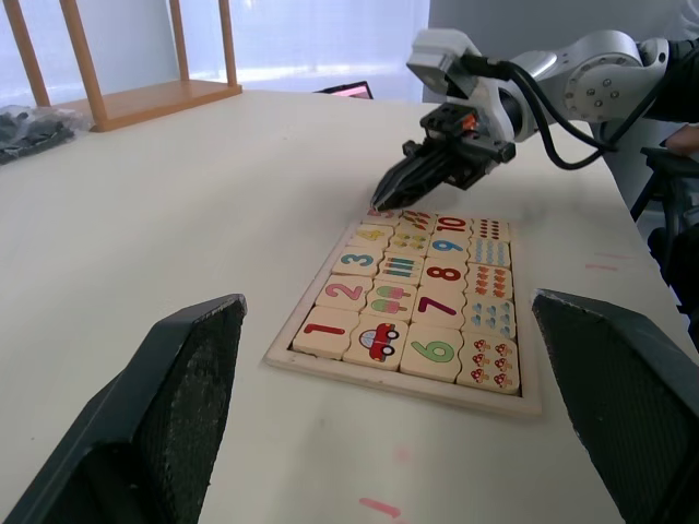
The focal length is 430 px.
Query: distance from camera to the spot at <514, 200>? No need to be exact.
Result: approximately 39 centimetres
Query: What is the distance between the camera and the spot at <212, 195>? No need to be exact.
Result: approximately 39 centimetres
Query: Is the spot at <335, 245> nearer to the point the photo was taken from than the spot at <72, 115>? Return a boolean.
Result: true
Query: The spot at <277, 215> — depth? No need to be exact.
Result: approximately 36 centimetres
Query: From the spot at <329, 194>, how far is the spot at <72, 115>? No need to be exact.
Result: approximately 38 centimetres
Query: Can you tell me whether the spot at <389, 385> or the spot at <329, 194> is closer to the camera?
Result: the spot at <389, 385>
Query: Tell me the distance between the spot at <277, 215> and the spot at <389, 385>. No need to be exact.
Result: approximately 20 centimetres
